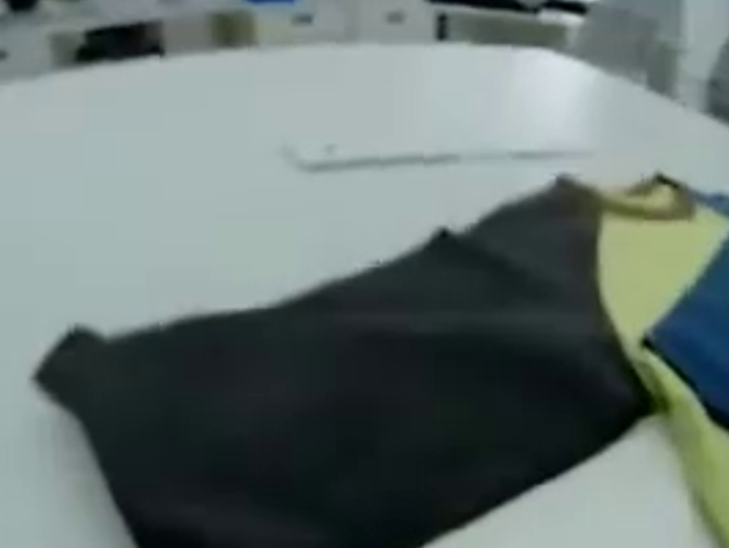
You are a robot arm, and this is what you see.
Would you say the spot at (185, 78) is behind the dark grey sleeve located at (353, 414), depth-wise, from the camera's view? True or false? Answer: true
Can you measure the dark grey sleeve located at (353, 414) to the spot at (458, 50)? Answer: 92.3 centimeters
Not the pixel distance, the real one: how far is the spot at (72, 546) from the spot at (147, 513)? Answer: 2.7 centimeters
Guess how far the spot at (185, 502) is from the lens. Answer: 13.8 centimeters
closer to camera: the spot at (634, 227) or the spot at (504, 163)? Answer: the spot at (634, 227)
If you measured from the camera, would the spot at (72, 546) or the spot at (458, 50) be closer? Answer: the spot at (72, 546)
